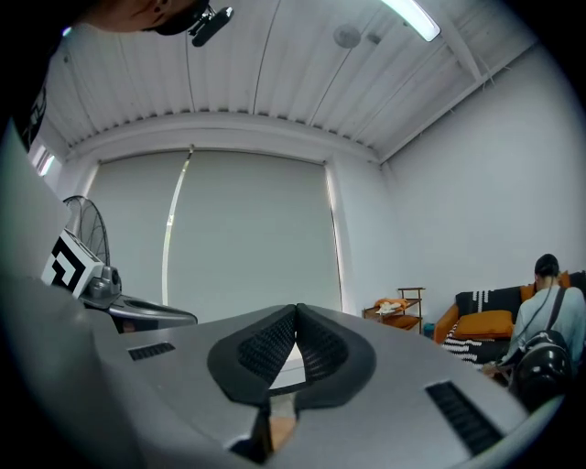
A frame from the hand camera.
- What distance is the point at (262,299) from the camera at (m)? Leave out the unit.
= 1.25
- What distance is the point at (229,275) from the camera at (m)? Leave out the unit.
= 1.21
- What distance is the point at (252,179) from the camera at (m)? Leave out the unit.
= 1.54
- What distance is the point at (260,134) from the camera at (m)? Leave out the unit.
= 1.51
- What distance is the point at (312,267) from the camera at (m)? Leave out the unit.
= 1.51
- What distance is the point at (378,303) from the camera at (m)? Leave out the unit.
= 1.34
